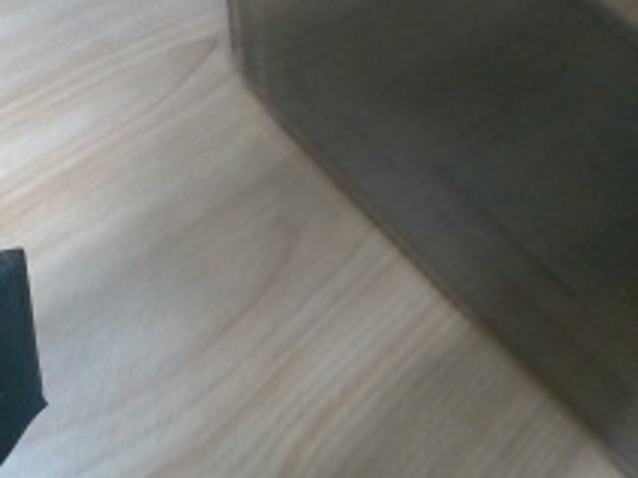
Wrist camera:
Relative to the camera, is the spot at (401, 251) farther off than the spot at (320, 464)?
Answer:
yes
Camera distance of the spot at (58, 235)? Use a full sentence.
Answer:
Relative to the camera, the spot at (58, 235) sits at a depth of 155 mm.
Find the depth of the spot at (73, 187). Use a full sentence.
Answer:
The camera is separated from the spot at (73, 187) by 163 mm.
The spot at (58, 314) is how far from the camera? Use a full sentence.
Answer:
Measured from the camera, the spot at (58, 314) is 146 mm away.
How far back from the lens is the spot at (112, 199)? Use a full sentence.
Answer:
The spot at (112, 199) sits 163 mm from the camera.
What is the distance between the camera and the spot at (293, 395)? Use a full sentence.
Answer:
The spot at (293, 395) lies at roughly 144 mm from the camera.
